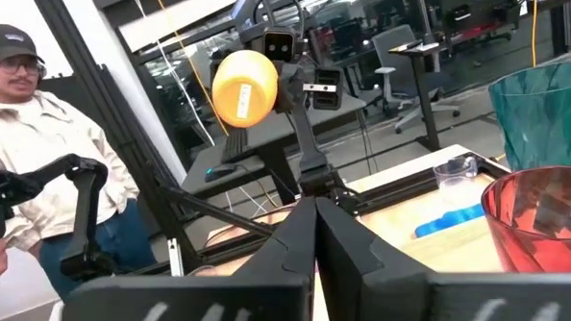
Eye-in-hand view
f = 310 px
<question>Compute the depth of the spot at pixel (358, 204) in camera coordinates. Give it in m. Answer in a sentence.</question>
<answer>Looking through the camera, the spot at pixel (358, 204) is about 0.759 m away.</answer>
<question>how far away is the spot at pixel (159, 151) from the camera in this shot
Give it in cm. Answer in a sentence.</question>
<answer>Measured from the camera, the spot at pixel (159, 151) is 364.5 cm away.</answer>
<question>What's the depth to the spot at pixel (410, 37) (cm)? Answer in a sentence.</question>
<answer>The camera sees the spot at pixel (410, 37) at a depth of 341.5 cm.</answer>
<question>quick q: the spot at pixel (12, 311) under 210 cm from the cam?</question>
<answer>No</answer>
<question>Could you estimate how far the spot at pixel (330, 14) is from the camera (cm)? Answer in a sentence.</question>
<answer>From the viewpoint of this photo, the spot at pixel (330, 14) is 367.2 cm away.</answer>
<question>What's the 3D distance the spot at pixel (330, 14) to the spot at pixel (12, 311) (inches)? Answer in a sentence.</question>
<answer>Taking depth into account, the spot at pixel (330, 14) and the spot at pixel (12, 311) are 180.2 in apart.</answer>
